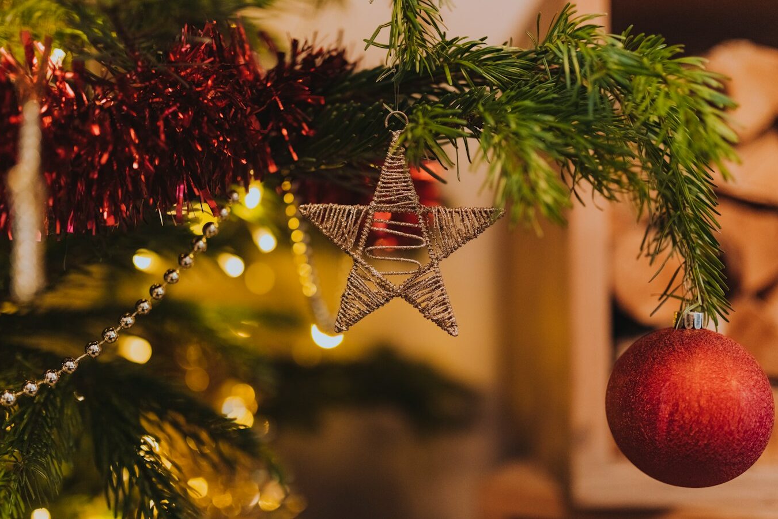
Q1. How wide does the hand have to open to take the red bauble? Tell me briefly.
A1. About 0.06 m across.

